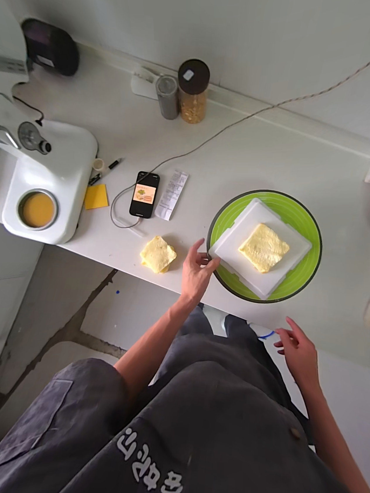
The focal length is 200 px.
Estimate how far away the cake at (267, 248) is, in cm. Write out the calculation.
Opposite edges: (250, 234), (279, 261)
Physical size across the view ~ 9.9 cm
Size in pixels = sqrt((279 - 250)**2 + (261 - 234)**2) = 40 px
Depth = focal length * physical size / size in pixels = 200 * 9.9 / 40 = 49.5 cm
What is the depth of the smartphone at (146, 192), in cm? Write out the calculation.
Opposite edges: (149, 172), (139, 217)
Physical size across the view ~ 15.1 cm
Size in pixels = sqrt((149 - 139)**2 + (217 - 172)**2) = 46 px
Depth = focal length * physical size / size in pixels = 200 * 15.1 / 46 = 65.7 cm
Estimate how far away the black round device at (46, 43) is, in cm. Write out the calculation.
Opposite edges: (23, 34), (79, 56)
Physical size across the view ~ 18.9 cm
Size in pixels = sqrt((79 - 23)**2 + (56 - 34)**2) = 60 px
Depth = focal length * physical size / size in pixels = 200 * 18.9 / 60 = 63.0 cm
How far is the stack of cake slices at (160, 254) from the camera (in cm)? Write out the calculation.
Opposite edges: (161, 236), (141, 264)
Physical size across the view ~ 11.0 cm
Size in pixels = sqrt((161 - 141)**2 + (264 - 236)**2) = 34 px
Depth = focal length * physical size / size in pixels = 200 * 11.0 / 34 = 64.7 cm
